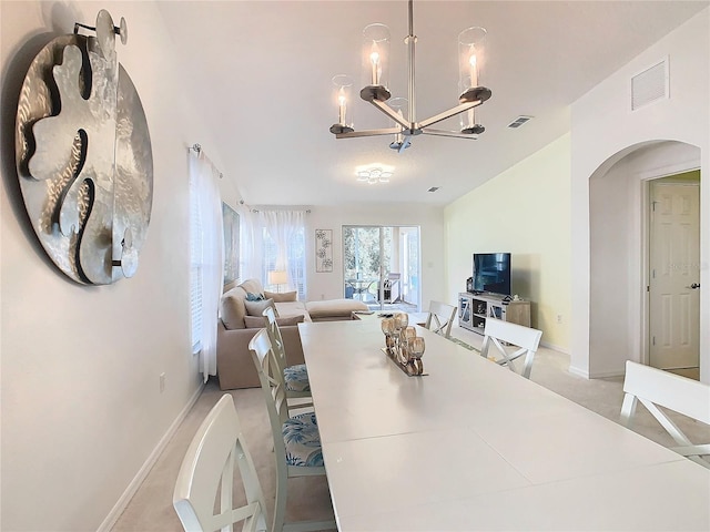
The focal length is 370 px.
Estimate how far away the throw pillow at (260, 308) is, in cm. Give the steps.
Edges: (244, 304), (273, 304)
Real size ≈ 31.3 cm
Apparent size = 273 − 244 = 29 px
Depth = focal length × real size ÷ apparent size = 370 × 31.3 ÷ 29 = 399.3 cm
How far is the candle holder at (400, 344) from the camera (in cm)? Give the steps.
Edges: (399, 312), (410, 375)
Real size ≈ 29.1 cm
Apparent size = √((410 − 399)² + (375 − 312)²) = 64 px
Depth = focal length × real size ÷ apparent size = 370 × 29.1 ÷ 64 = 168.2 cm
